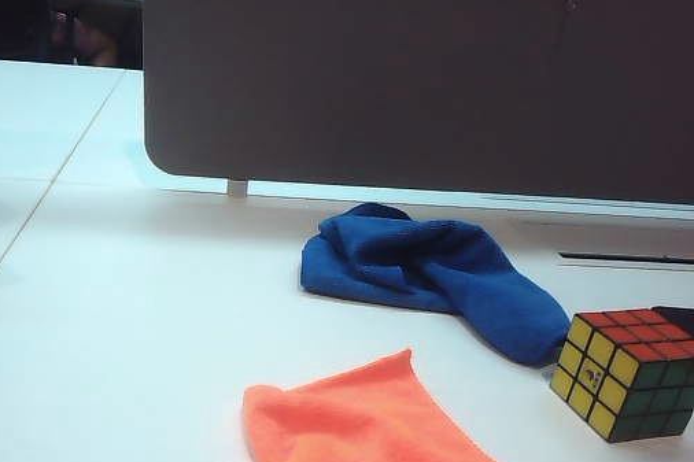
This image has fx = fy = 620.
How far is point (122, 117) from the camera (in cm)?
96.5
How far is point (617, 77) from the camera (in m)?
0.662
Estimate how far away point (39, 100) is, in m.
1.009
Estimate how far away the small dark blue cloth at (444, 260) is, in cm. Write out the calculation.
Actual size ≈ 7.9 cm
Edges: (429, 308), (458, 221)
Size in the image = √((458 - 429)² + (308 - 221)²) = 92 px
Depth = focal length × actual size / size in the image = 620 × 7.9 / 92 = 53.2 cm
